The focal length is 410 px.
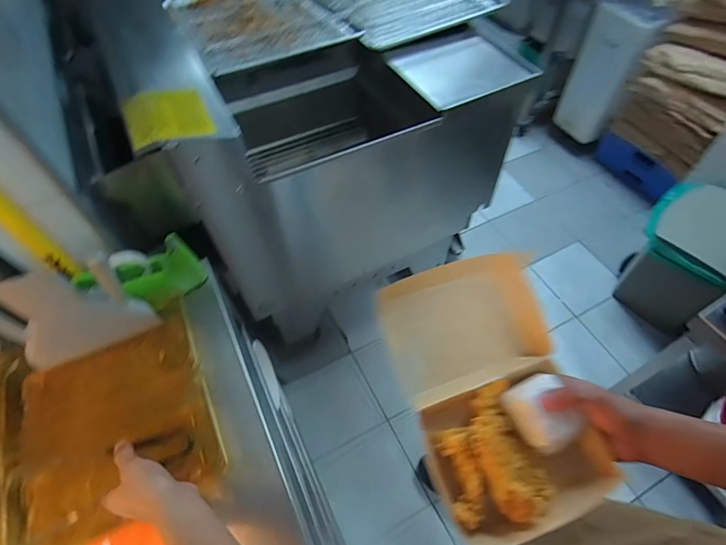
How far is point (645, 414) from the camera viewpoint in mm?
395

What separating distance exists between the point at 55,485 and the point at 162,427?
159 mm

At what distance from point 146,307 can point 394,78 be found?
0.84 metres

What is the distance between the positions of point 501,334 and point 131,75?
1.03 metres

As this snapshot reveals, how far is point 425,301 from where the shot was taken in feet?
1.54

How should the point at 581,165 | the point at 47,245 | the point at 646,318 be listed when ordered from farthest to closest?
the point at 581,165
the point at 646,318
the point at 47,245

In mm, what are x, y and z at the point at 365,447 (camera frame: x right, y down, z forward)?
(11, 598, 1374)

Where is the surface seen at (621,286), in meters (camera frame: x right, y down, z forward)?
(1.032, 0.056, 1.589)

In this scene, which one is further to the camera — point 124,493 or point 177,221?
point 177,221

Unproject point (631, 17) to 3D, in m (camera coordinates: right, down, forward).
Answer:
(1.221, -1.154, 1.826)

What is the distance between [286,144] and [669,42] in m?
1.69

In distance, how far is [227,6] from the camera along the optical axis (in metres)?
1.40

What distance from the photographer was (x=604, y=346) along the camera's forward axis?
5.110ft

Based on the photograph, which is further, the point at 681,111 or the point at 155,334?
the point at 681,111

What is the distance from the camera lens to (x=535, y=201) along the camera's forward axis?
6.656ft

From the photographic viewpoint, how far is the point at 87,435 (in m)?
0.66

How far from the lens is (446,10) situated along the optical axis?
125.0cm

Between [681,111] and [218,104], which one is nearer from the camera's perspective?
[218,104]

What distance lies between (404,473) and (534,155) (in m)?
1.78

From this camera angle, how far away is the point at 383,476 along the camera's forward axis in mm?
1323

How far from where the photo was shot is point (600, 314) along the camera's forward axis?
163.0 centimetres

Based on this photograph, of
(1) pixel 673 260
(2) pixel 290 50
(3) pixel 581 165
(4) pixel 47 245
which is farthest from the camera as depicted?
(3) pixel 581 165

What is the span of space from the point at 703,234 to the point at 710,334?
0.69 metres
